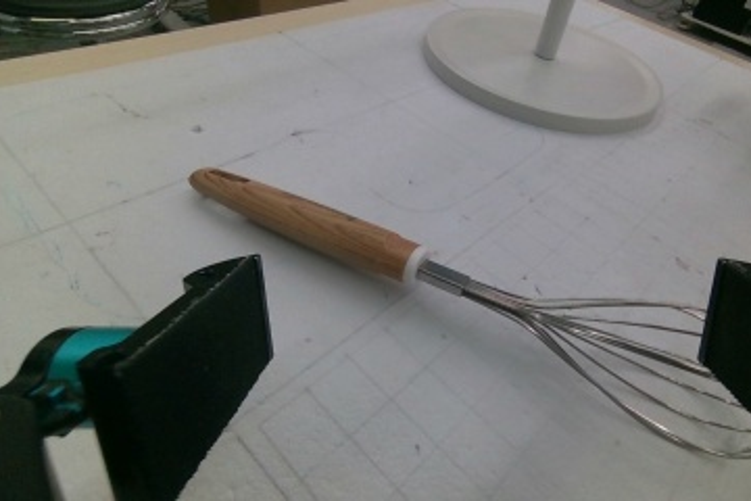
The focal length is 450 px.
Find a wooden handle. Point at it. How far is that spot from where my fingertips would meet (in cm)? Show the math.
Where the fingertips would meet: at (481, 276), depth ≈ 11.2 cm
Wooden handle: at (349, 239), depth ≈ 18.9 cm
Forward = object depth - fingertip depth = 18.9 - 11.2 = 7.7 cm
Right of the fingertips ≈ -4.8 cm
Down from the fingertips ≈ -1.1 cm
Distance = √(forward² + right² + down²) = √(7.7² + (-4.8)² + (-1.1)²) = 9.1 cm
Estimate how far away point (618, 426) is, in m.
0.169
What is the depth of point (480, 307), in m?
0.199
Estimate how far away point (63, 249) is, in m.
0.181
